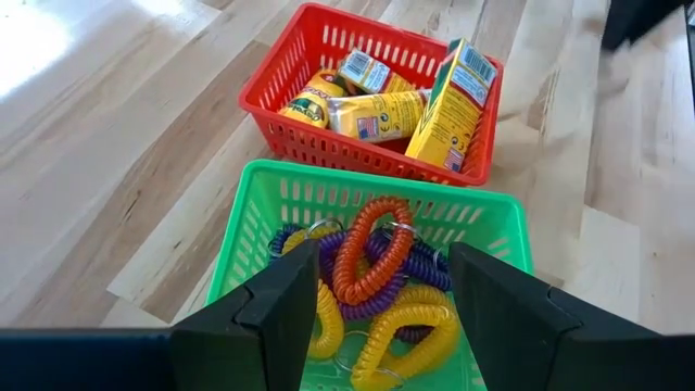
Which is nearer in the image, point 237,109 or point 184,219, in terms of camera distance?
point 184,219

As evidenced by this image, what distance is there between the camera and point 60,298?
19.4 centimetres

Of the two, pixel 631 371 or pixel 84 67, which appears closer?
pixel 631 371

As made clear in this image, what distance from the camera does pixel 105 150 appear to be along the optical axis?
243mm

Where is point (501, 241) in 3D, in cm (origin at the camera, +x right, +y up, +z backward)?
(8.6, -2.5, -20.0)

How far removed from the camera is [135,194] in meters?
0.23

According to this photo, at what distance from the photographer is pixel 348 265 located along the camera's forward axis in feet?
0.58

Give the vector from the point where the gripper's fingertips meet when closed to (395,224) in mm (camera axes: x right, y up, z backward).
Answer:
(14, 5, -77)

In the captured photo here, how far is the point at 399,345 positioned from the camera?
196 millimetres

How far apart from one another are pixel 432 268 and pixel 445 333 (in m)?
0.04

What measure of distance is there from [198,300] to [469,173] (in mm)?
179

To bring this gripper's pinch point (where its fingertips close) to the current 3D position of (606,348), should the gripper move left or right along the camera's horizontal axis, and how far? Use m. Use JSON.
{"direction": "right", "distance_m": 0.026}

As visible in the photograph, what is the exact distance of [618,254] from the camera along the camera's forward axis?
0.823 feet

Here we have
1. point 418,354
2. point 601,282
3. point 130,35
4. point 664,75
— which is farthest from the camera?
point 664,75

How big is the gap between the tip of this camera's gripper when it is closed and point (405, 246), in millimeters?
74

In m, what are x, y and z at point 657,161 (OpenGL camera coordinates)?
(0.266, 0.032, -0.301)

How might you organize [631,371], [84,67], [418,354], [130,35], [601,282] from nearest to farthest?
1. [631,371]
2. [418,354]
3. [601,282]
4. [84,67]
5. [130,35]

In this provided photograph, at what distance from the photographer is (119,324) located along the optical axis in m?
0.19

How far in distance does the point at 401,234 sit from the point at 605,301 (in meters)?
0.16

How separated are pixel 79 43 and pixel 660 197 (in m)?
0.49

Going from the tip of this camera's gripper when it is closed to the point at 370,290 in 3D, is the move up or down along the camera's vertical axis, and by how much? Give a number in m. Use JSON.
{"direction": "down", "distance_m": 0.026}

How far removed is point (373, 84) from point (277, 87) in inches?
2.66

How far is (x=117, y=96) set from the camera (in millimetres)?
267

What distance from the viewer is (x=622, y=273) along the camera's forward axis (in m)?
0.24

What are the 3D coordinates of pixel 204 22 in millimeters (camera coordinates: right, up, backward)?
(-133, 160, -318)

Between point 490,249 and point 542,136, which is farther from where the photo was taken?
point 542,136

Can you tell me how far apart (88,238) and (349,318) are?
0.17 meters
